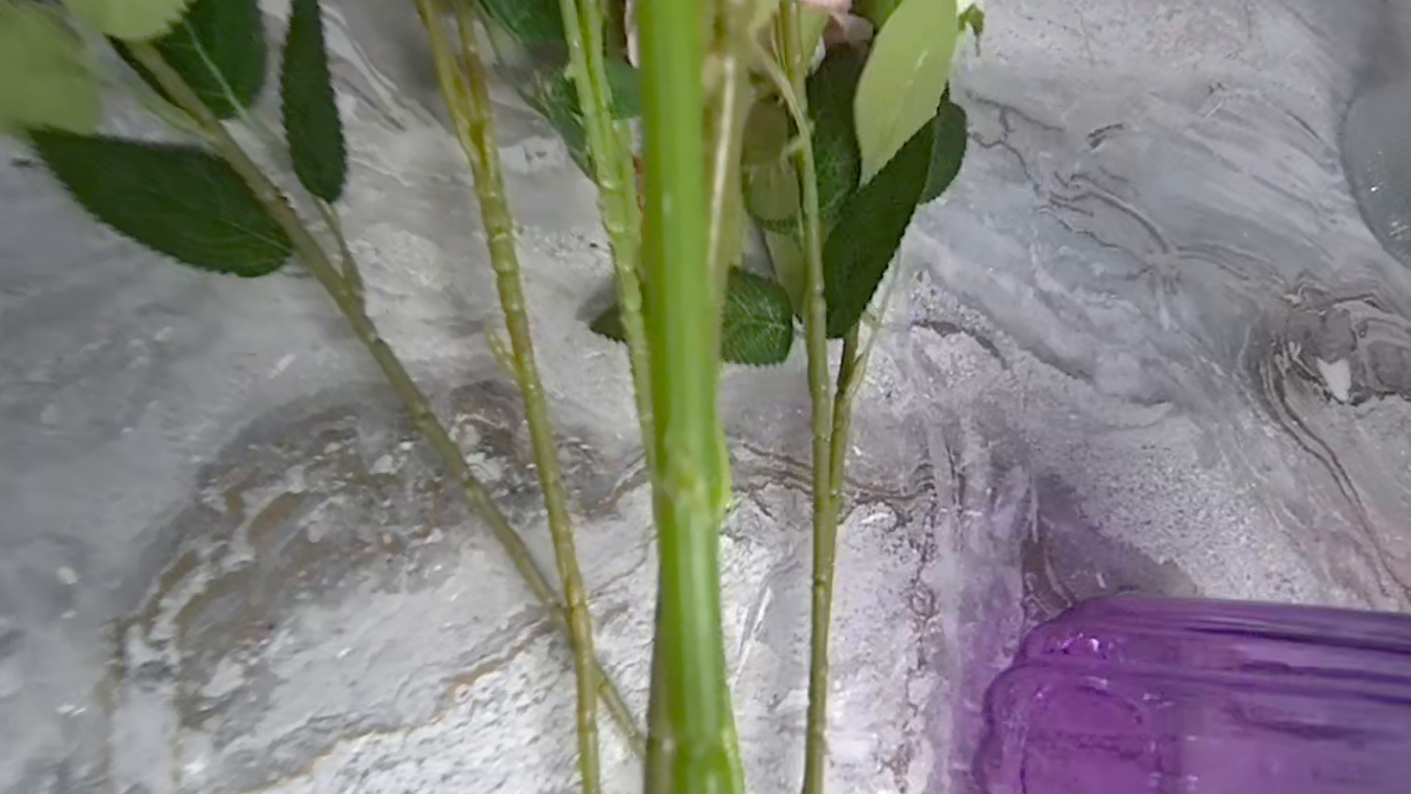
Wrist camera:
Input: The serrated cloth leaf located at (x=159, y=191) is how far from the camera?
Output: Approximately 8.2 inches.
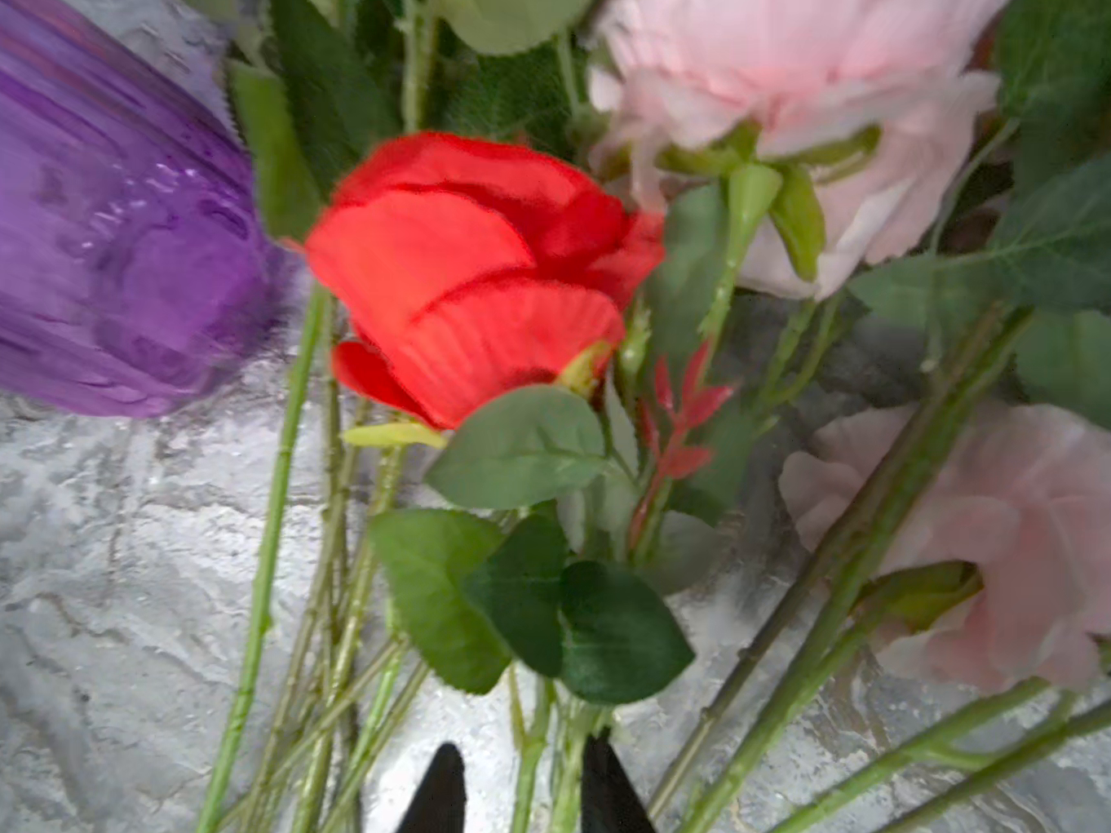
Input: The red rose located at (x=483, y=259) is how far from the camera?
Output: Approximately 3.9 inches.
